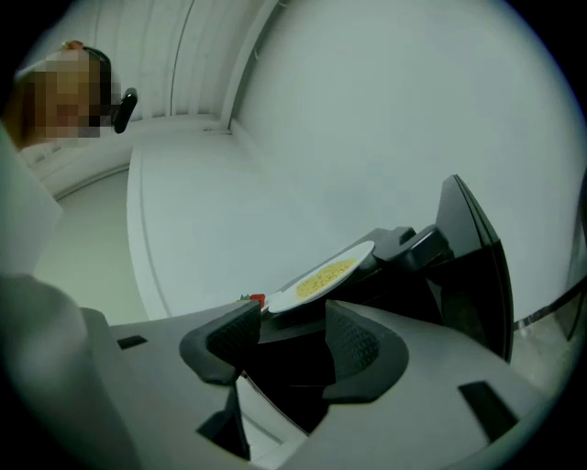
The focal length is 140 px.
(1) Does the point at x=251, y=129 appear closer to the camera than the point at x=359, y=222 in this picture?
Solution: no
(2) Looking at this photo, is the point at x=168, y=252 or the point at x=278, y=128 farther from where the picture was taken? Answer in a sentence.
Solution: For the point at x=168, y=252 versus the point at x=278, y=128, the deeper object is the point at x=278, y=128.
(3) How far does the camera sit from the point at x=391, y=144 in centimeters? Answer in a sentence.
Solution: The camera is separated from the point at x=391, y=144 by 52.1 cm.
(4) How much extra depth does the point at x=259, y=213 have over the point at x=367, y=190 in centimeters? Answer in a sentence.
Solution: The front-to-back separation from the point at x=367, y=190 back to the point at x=259, y=213 is 24.1 cm.
